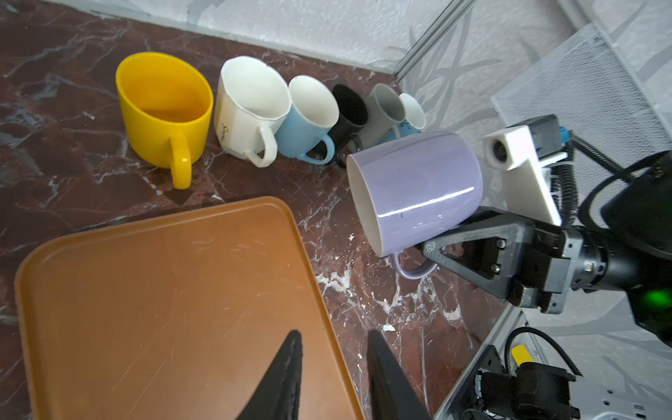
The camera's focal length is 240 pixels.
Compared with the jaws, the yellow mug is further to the left in the image.
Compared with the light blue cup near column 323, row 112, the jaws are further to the right in the image.
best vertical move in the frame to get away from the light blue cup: down
